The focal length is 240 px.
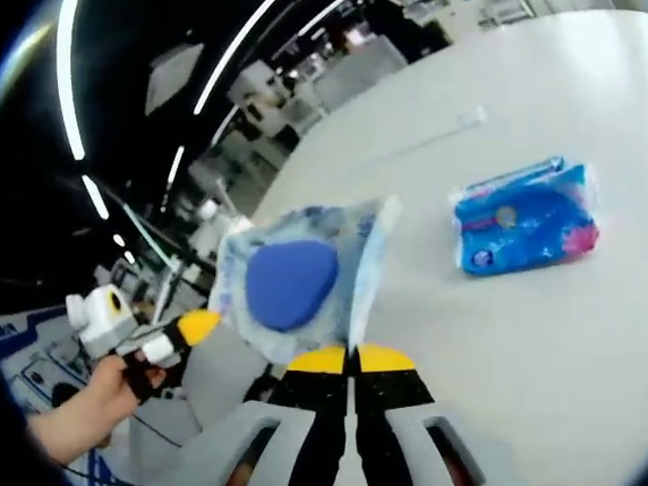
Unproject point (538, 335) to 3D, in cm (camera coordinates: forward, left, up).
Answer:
(10.6, -14.5, -6.7)

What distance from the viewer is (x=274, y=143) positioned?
157.56 inches

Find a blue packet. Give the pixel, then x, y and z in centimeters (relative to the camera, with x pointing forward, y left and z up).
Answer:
[525,215], at (14.6, -16.6, 2.2)

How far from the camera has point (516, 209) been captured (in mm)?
152

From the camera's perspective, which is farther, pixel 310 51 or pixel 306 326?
pixel 310 51

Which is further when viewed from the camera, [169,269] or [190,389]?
[169,269]

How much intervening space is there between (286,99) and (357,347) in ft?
11.285

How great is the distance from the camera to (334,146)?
62.3 centimetres

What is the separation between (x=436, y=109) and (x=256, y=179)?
4483 mm

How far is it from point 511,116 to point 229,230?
0.459 meters

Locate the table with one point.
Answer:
[559, 334]

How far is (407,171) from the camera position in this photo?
32.5 cm

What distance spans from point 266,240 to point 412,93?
0.524 meters

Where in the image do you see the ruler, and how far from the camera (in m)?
(423, 136), 0.345 m

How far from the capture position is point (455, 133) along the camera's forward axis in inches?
11.32

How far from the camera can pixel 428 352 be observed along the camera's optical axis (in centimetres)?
16.6

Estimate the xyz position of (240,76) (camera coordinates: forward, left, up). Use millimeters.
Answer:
(3191, 1493, 2804)

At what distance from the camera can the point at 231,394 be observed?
0.322 m

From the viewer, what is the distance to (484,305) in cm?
15.2
